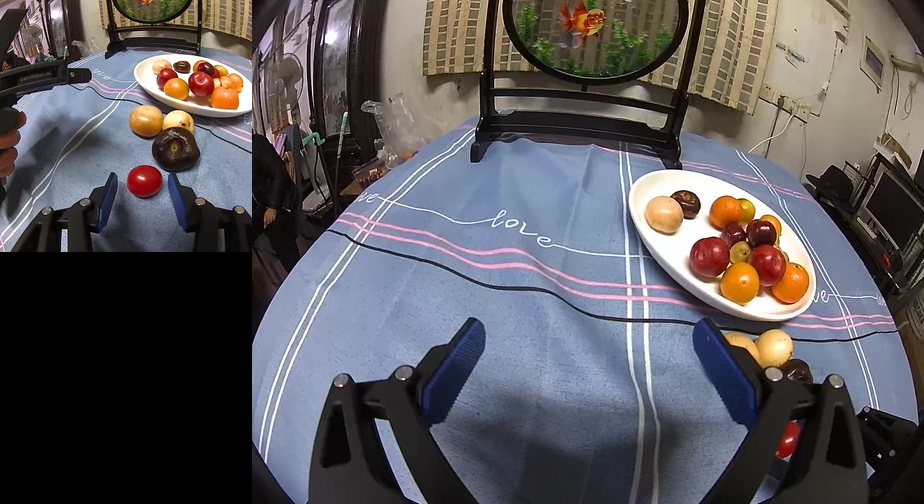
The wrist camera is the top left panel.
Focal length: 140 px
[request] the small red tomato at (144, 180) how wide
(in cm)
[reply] Looks like 3.2 cm.
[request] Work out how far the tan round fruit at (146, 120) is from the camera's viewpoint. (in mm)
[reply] Around 163 mm.
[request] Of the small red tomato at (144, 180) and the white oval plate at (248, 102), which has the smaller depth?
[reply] That's the small red tomato.
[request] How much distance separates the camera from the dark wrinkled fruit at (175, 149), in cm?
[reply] Close to 12.9 cm.
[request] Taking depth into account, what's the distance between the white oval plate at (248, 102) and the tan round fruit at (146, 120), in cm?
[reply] About 19.4 cm apart.
